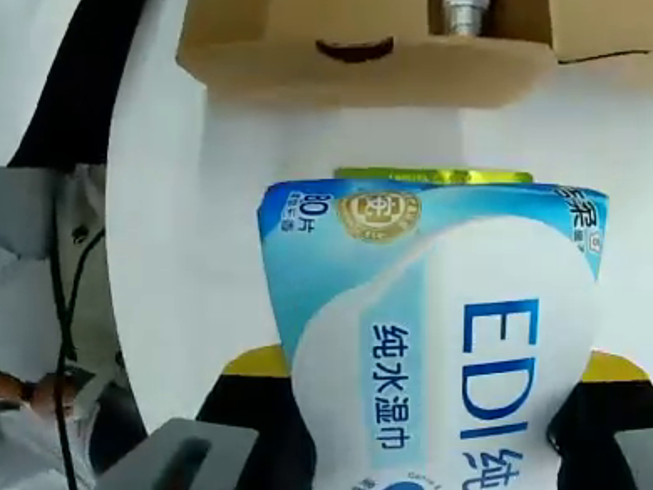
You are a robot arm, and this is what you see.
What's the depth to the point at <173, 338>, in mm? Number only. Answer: 243
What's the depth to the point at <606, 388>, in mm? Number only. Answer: 61
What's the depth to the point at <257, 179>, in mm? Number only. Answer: 214
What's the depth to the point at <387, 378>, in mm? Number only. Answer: 71
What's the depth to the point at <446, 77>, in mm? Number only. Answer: 132
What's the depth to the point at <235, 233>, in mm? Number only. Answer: 222
